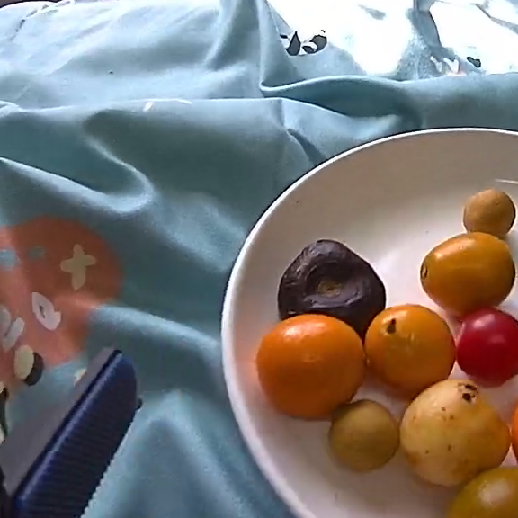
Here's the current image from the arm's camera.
With columns numbered from the left edge, is the column shift that would bring the cherry tomato at pixel (495, 346) to the centre positive or negative?
A: positive B: negative
B
Interpolating halfway from the cherry tomato at pixel (495, 346) toward the orange tomato at pixel (310, 359), is the new point to the left or right of where you started?
A: left B: right
A
